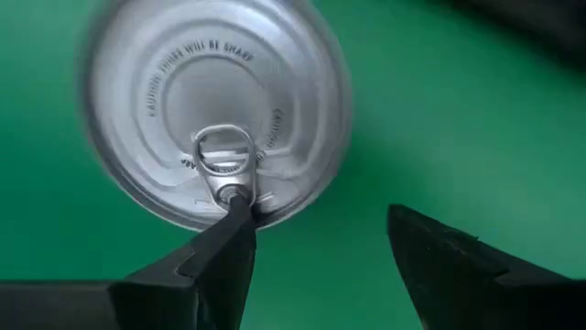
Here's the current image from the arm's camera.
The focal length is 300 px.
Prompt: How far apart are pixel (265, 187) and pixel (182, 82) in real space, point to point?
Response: about 5.5cm

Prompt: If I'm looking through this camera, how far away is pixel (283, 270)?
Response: about 14.4cm

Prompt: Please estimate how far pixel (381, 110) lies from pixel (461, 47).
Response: about 4.3cm

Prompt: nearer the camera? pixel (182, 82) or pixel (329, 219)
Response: pixel (182, 82)

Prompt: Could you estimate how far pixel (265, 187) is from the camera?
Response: about 12.9cm

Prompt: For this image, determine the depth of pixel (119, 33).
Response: about 11.7cm

